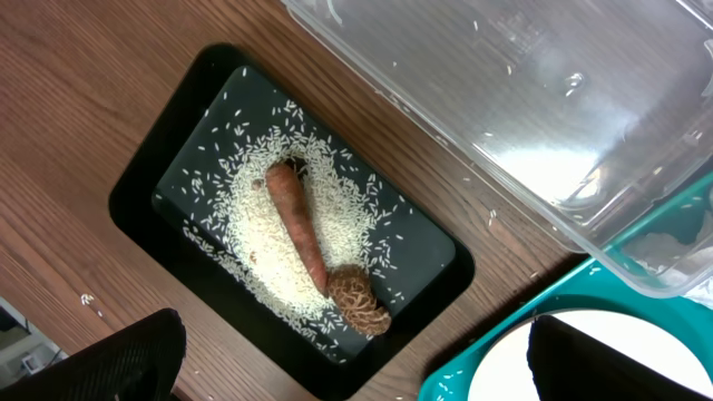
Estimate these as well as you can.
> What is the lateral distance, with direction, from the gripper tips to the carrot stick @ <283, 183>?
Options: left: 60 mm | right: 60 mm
left: 60 mm
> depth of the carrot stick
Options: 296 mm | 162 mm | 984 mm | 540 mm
296 mm
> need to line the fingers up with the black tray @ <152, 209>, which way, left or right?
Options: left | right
left
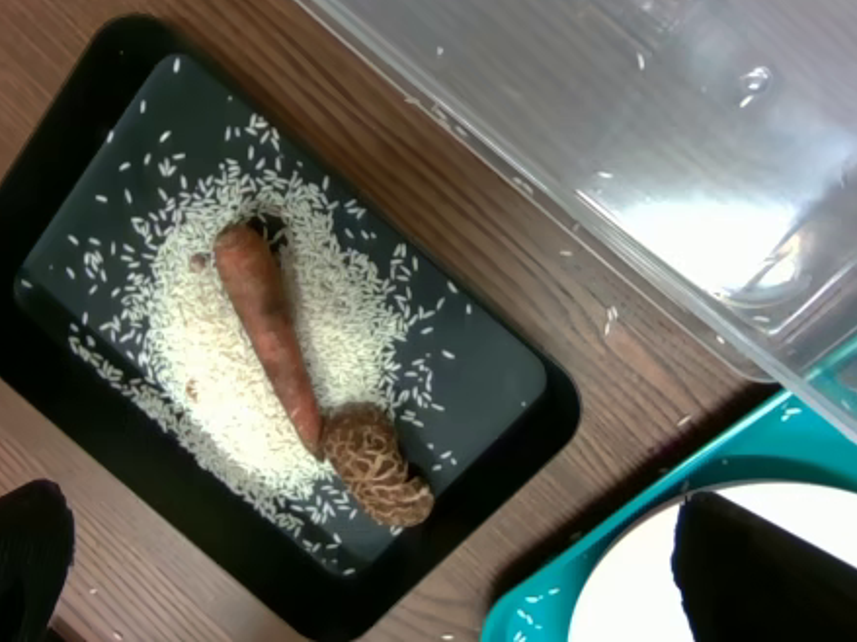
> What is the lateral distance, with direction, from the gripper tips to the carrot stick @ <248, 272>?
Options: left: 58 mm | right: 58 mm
left: 58 mm
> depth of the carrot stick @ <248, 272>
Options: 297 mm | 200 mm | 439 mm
297 mm
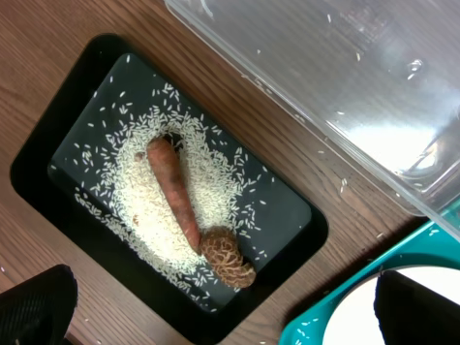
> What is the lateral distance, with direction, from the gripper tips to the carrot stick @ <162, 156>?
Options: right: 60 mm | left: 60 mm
left: 60 mm
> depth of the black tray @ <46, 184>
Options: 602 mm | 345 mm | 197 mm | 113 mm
345 mm
